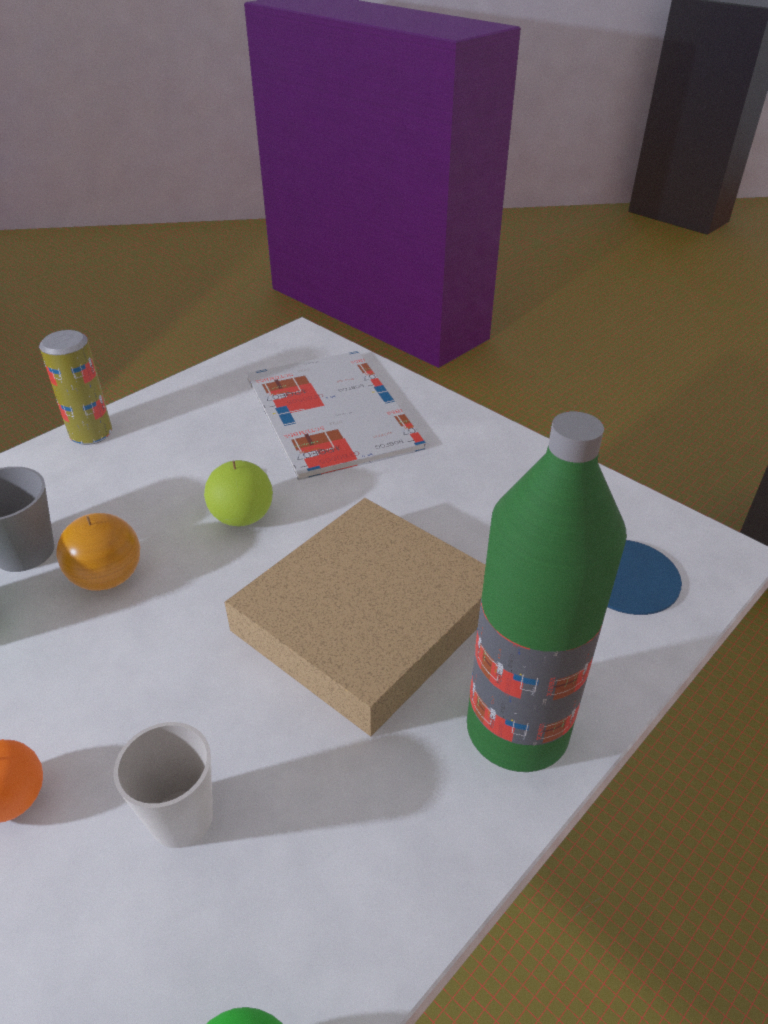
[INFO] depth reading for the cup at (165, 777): 60.0 centimetres.
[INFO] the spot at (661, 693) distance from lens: 68.9 centimetres.
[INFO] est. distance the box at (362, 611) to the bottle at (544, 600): 24.4 centimetres.
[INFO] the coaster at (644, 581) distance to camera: 78.7 centimetres.
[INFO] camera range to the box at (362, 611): 70.6 centimetres.
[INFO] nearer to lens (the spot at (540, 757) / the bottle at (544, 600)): The bottle at (544, 600).
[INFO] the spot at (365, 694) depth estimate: 63.8 centimetres.
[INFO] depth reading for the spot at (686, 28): 283.4 centimetres.
